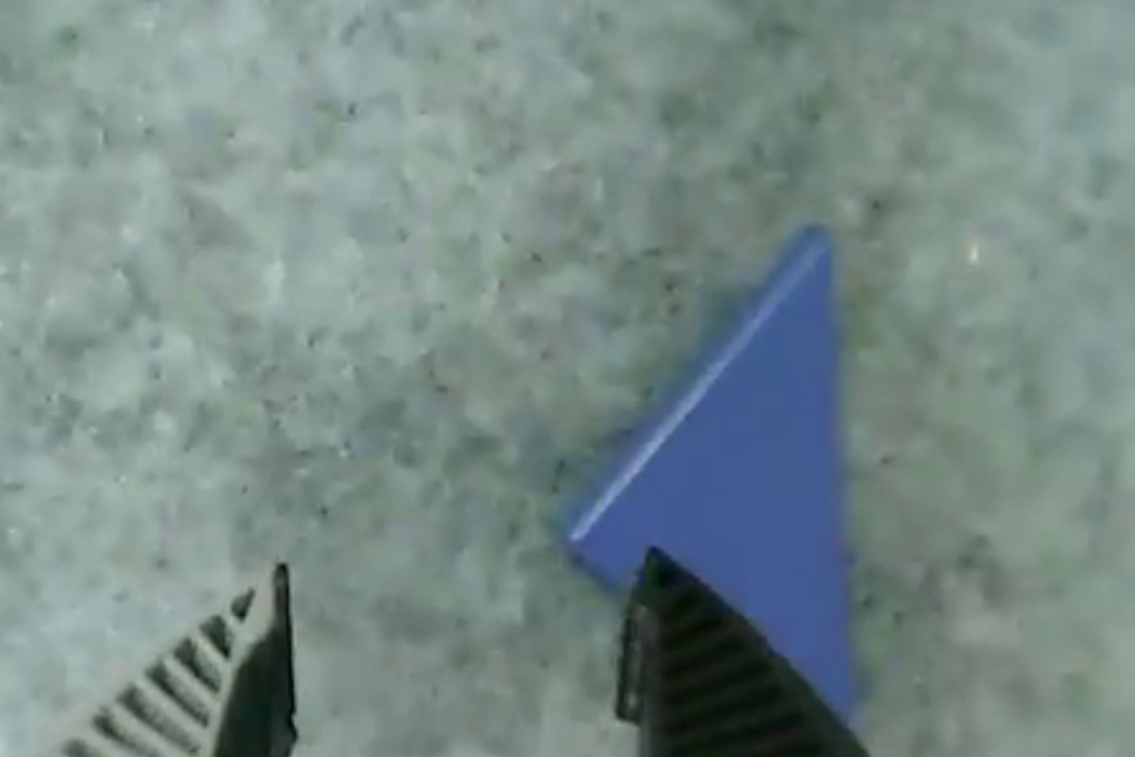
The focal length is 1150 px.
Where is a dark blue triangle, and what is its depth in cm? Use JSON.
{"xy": [752, 453], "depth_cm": 13.8}
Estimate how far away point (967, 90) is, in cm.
14.6
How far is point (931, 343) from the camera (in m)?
0.15
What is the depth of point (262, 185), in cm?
13.7
